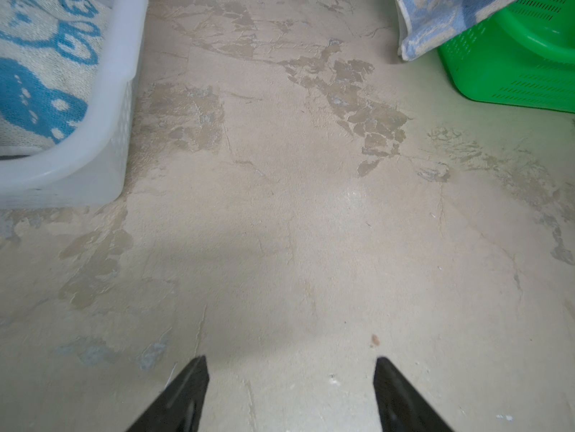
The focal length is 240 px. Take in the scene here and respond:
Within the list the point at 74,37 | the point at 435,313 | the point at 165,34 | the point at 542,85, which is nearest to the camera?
the point at 74,37

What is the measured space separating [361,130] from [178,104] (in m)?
0.203

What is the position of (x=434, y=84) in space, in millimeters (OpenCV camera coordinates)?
(211, -177, 337)

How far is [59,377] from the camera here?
162 millimetres

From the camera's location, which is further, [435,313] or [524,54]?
[524,54]

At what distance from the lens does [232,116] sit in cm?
25.6

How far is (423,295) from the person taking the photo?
8.88 inches

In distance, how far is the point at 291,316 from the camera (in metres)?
0.199

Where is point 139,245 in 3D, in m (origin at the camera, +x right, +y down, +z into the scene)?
(-0.119, 0.022, 0.198)

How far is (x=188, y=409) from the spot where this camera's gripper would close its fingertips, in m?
0.038

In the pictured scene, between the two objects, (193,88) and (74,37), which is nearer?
(74,37)

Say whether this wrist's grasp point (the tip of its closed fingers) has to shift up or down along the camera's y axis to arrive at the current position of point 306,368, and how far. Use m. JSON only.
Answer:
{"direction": "down", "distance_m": 0.061}

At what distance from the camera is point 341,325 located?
8.01 inches

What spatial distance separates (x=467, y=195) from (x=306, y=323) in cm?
23.4

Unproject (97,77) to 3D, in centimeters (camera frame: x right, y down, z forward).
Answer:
(-9.5, -6.5, 12.1)

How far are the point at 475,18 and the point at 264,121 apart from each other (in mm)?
254

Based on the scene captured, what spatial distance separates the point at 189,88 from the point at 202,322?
8.63 inches

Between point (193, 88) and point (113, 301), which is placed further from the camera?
point (193, 88)

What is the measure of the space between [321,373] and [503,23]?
364 mm

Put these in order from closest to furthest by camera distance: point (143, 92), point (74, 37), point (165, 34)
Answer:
point (74, 37), point (143, 92), point (165, 34)

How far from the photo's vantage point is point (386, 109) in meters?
0.302

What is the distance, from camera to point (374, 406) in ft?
0.615

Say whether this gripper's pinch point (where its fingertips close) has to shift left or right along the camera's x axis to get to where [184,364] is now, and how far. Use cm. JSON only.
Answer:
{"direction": "left", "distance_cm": 7.4}

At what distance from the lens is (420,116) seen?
1.011 ft

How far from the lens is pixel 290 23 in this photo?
0.326 metres

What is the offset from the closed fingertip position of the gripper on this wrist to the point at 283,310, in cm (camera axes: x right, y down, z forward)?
(-0.4, 2.3, 10.4)
